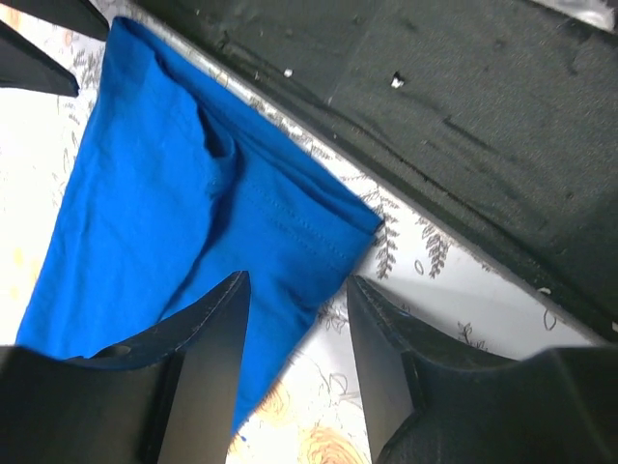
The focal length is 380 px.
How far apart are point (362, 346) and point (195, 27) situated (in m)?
0.18

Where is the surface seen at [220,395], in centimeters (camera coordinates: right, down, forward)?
(-2.0, 4.1, 9.6)

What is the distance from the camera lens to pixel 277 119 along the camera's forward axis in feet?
0.56

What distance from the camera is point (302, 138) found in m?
0.16

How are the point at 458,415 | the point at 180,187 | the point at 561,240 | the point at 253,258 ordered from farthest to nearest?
the point at 180,187 → the point at 253,258 → the point at 561,240 → the point at 458,415

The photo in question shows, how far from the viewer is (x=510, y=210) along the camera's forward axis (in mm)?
122

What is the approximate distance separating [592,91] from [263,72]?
126 millimetres

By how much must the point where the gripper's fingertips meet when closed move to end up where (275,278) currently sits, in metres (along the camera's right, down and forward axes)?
(-0.010, 0.001, 0.018)

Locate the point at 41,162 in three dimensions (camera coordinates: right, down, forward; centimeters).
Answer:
(-21.2, -5.9, 30.5)

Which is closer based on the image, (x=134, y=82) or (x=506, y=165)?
(x=506, y=165)

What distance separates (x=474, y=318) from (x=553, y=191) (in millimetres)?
48

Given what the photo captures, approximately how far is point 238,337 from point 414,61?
0.11 m

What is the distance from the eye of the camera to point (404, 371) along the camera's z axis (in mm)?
65

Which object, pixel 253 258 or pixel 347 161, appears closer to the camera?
pixel 347 161

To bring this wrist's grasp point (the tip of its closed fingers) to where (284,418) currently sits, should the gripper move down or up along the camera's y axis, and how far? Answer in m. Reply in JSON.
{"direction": "down", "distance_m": 0.069}

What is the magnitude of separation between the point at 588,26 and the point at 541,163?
0.04m

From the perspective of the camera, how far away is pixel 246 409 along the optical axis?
186 millimetres

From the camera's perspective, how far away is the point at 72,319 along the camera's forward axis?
0.912ft

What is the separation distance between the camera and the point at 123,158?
227 mm

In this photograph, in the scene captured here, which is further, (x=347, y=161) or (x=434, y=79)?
(x=347, y=161)

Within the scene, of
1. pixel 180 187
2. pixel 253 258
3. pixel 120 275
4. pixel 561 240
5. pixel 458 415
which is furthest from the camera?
pixel 120 275

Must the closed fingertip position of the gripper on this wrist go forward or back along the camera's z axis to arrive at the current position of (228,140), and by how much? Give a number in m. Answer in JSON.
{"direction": "forward", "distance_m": 0.023}

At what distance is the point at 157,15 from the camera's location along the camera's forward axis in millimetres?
214

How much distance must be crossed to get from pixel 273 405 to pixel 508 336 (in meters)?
0.11

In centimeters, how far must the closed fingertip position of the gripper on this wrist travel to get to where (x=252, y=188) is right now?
4.8

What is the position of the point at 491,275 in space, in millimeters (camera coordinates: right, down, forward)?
(63, 13, 125)

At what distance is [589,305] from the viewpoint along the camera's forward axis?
112mm
